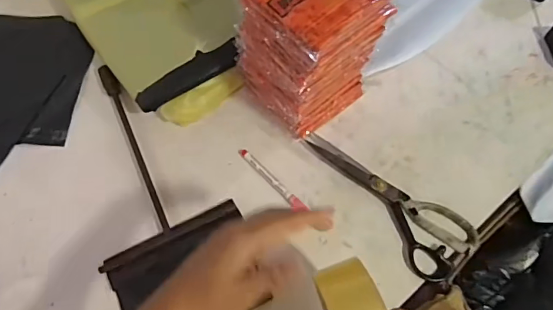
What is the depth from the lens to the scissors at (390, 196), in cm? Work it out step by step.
Edge pixels: (303, 139), (465, 259)
True size parallel to the image plane ≈ 27.2 cm
Apparent size = √((465 − 303)² + (259 − 139)²) = 202 px
Focal length ≈ 440 px
Depth = focal length × true size / apparent size = 440 × 27.2 / 202 = 59.2 cm
